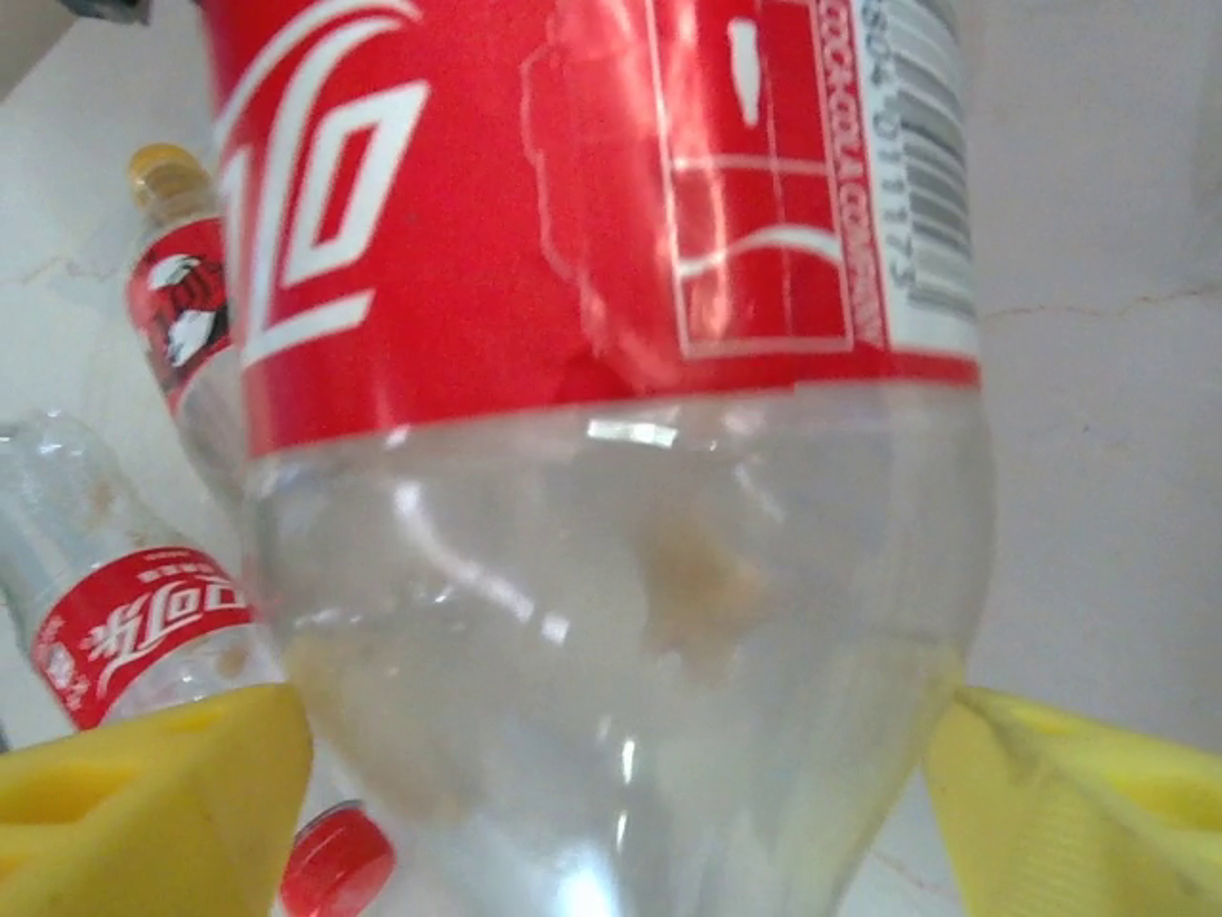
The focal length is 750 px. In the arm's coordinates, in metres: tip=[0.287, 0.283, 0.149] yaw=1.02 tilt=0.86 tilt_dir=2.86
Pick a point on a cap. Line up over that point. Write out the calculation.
Cap: pixel (340, 860)
Spot straight below the gripper: (756, 730)
Offset right in the image: about -0.110 m
Offset up in the image: about -0.035 m
Image right, in the arm's axes = (cos(yaw), sin(yaw)) = (cos(1.02), sin(1.02)) = (0.523, 0.852)
Image up, in the arm's axes = (-sin(yaw), cos(yaw)) = (-0.852, 0.523)
Move = offset right * image right + offset up * image up = -0.110 * (0.523, 0.852) + (-0.035) * (-0.852, 0.523) = (-0.028, -0.112) m
Target = tip + move = (0.287, 0.283) + (-0.028, -0.112) = (0.259, 0.171) m
Length of the move = sqrt((-0.028)^2 + (-0.112)^2) = 0.115 m
Lined up before moving (within 0.02 m)? 0.115 >= 0.02, so no
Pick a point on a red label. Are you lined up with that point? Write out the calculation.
Red label: pixel (155, 600)
Spot straight below the gripper: (756, 730)
Offset right in the image: about -0.172 m
Offset up in the image: about 0.035 m
Image right, in the arm's axes = (cos(yaw), sin(yaw)) = (cos(1.02), sin(1.02)) = (0.523, 0.852)
Image up, in the arm's axes = (-sin(yaw), cos(yaw)) = (-0.852, 0.523)
Move = offset right * image right + offset up * image up = -0.172 * (0.523, 0.852) + 0.035 * (-0.852, 0.523) = (-0.120, -0.128) m
Target = tip + move = (0.287, 0.283) + (-0.120, -0.128) = (0.167, 0.155) m
Length of the move = sqrt((-0.120)^2 + (-0.128)^2) = 0.175 m
Lined up (within 0.02 m)? 0.175 >= 0.02, so no
